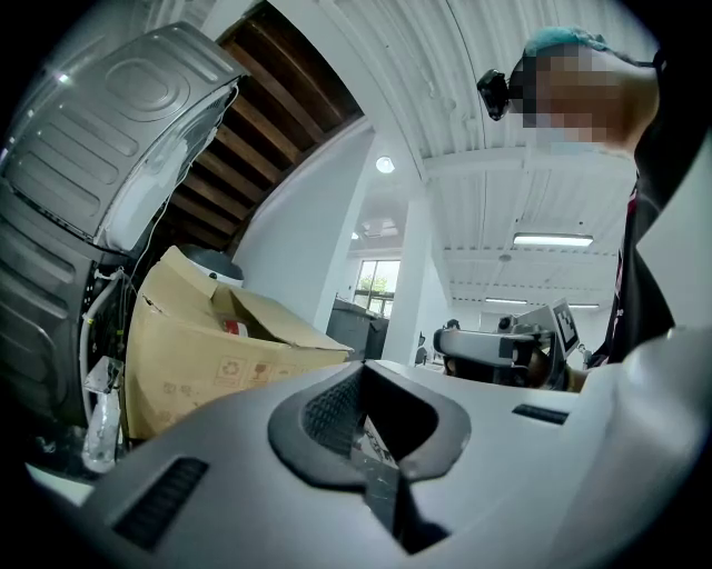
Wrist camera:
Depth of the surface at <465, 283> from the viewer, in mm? 4215 mm
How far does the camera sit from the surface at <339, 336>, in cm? 103.1 cm
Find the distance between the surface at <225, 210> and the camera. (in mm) 1394 mm
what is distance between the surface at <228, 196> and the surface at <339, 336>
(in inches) 69.6 in
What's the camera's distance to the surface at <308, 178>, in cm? 140.8 cm
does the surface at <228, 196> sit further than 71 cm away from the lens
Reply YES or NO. YES
